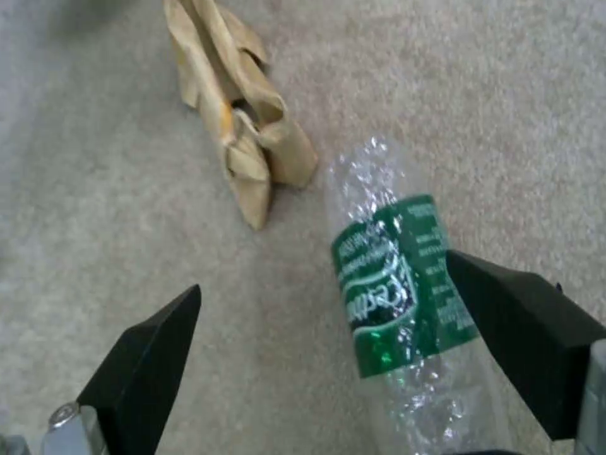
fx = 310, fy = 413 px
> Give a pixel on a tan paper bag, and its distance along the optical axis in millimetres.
(240, 133), 193 millimetres
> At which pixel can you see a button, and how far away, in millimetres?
not found
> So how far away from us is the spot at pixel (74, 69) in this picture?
315 millimetres
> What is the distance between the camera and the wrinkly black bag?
no wrinkly black bag visible
